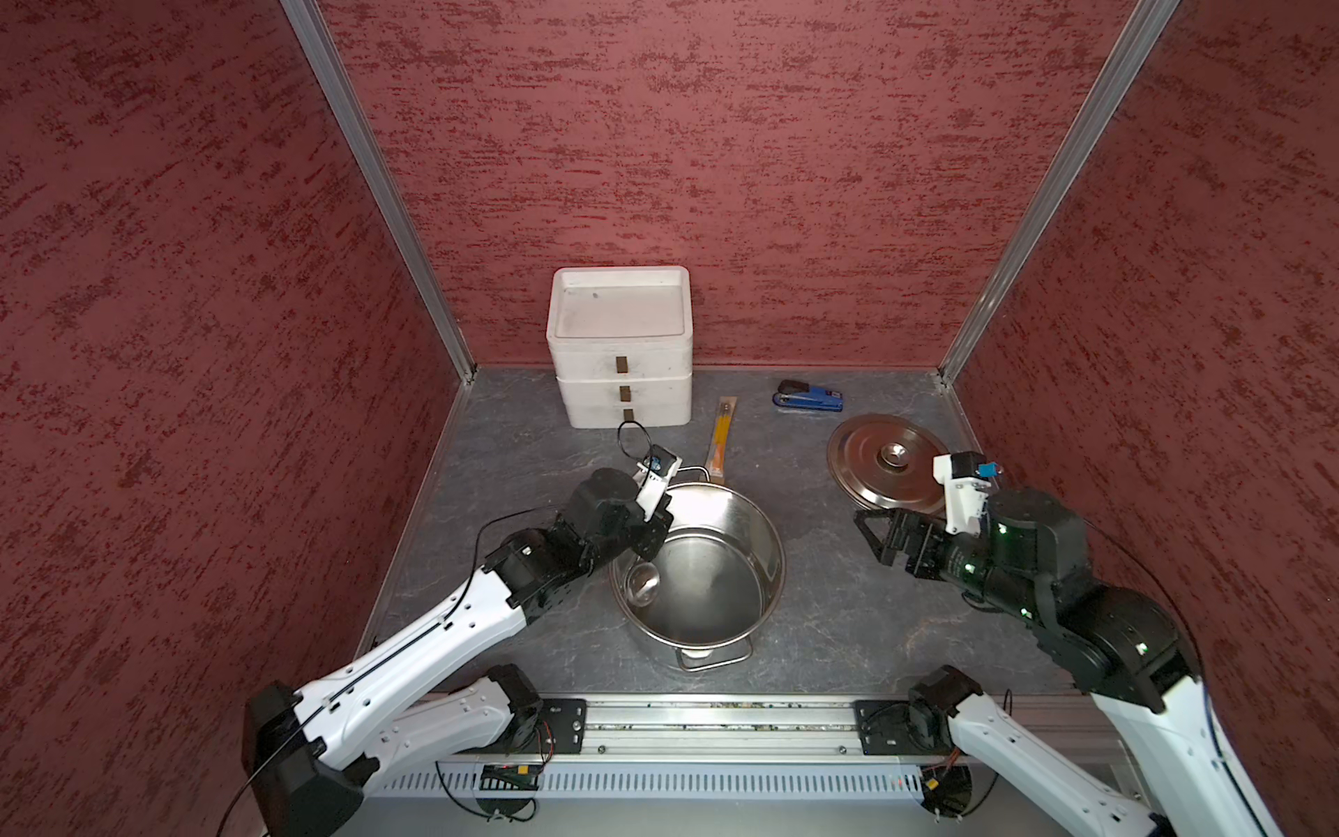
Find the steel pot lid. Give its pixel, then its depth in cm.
(887, 460), 103.9 cm
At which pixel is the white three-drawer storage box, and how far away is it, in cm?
(620, 340), 93.1 cm
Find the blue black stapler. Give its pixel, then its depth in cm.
(797, 395), 116.3 cm
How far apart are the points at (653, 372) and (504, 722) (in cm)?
61.3
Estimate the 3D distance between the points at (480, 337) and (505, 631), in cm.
87.5
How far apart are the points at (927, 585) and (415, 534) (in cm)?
97.3
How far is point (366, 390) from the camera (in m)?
0.891
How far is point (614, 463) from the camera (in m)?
1.060
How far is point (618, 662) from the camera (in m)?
0.816
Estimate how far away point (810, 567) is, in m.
0.920
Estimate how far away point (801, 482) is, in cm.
103.6
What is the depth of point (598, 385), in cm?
100.3
